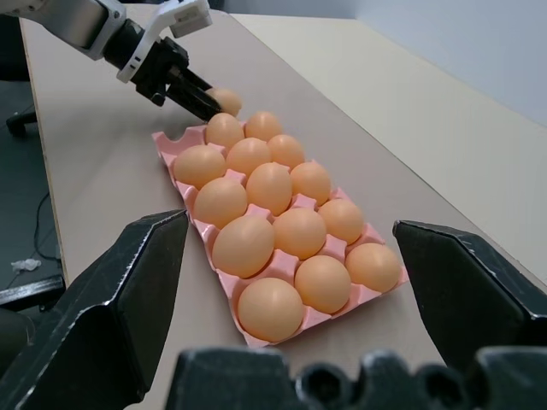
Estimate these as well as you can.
Query: How far does the camera sit from the spot at (261, 294)?
A. 16 in
B. 8 in
Result: B.
Query: Any idea how far the spot at (290, 104) is from the spot at (261, 294)?
A. 81 in
B. 45 in
C. 25 in
D. 14 in
Result: D.
Query: I want to know how far the spot at (178, 15) is from the camera.
A. 24 in
B. 13 in
Result: B.
Query: How far away from the viewer does the spot at (133, 38) sit?
A. 13 in
B. 7 in
Result: A.
Query: I want the one farther from the camera, the spot at (498, 108) or the spot at (290, 104).
A. the spot at (290, 104)
B. the spot at (498, 108)
Result: B.
Query: is the spot at (261, 294) closer than 4 in to the camera
A. No
B. Yes
Result: A.
Query: Tell me the distance from the camera to the spot at (273, 331).
A. 16 in
B. 23 in
C. 11 in
D. 8 in
Result: D.
Query: The spot at (261, 294) from the spot at (178, 15), distance?
A. 22 in
B. 16 in
C. 11 in
Result: C.
